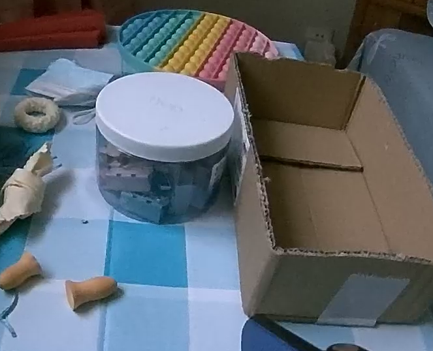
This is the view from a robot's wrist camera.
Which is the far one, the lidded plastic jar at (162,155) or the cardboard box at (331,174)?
the cardboard box
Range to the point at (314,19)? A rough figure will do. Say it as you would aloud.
one hundred twenty-nine centimetres
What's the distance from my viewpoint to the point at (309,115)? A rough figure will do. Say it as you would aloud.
forty-five centimetres
